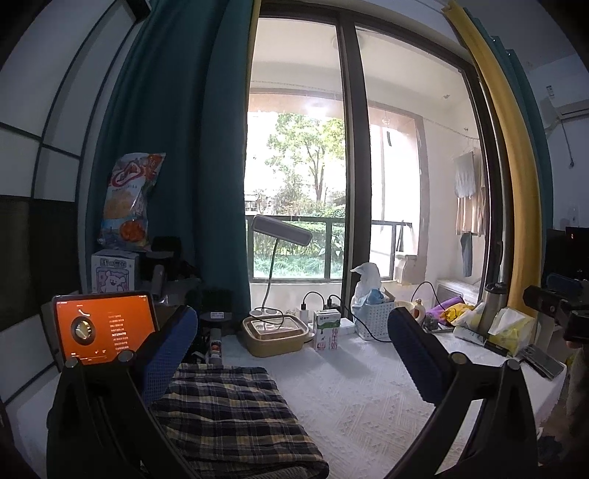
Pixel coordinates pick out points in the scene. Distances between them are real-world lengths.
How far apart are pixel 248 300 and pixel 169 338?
0.55 metres

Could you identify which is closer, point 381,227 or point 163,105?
point 163,105

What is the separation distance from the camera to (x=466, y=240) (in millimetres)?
1681

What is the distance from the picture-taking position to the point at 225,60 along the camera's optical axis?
0.44 m

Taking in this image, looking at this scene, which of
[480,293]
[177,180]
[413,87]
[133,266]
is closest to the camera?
[133,266]

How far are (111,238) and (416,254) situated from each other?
2.50 m

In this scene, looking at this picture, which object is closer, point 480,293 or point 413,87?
point 480,293

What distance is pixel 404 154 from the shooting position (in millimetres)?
2139

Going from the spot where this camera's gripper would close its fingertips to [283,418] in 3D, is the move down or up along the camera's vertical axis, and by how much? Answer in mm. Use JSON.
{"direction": "down", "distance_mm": 232}

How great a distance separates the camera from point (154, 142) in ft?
1.80

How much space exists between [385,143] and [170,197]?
88.73 inches

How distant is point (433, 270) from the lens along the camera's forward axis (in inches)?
84.68

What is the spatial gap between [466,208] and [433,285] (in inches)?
39.70

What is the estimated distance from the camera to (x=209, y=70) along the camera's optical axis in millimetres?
451

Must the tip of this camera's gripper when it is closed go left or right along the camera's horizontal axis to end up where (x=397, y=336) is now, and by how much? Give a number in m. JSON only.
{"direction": "right", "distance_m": 0.051}

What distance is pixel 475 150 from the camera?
1304 mm

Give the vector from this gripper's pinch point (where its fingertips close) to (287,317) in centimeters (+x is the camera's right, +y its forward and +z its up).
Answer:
(-1.5, 47.6, -17.0)

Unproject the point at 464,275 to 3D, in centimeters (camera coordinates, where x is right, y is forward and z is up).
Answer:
(167.5, 174.2, -30.6)

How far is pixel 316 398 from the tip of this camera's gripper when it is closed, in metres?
0.35

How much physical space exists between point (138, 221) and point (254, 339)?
16.70 inches

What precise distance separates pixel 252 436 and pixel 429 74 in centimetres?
310.0

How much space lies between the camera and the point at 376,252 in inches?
93.12

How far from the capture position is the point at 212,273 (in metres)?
0.57

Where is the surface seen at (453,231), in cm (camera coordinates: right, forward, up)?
(166.0, 191.9, 12.1)

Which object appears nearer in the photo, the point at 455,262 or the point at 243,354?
the point at 243,354

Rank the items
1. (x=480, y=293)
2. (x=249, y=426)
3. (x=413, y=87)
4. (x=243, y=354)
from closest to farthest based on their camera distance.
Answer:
(x=249, y=426), (x=243, y=354), (x=480, y=293), (x=413, y=87)

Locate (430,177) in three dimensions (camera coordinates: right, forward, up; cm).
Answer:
(152.7, 209.9, 72.8)
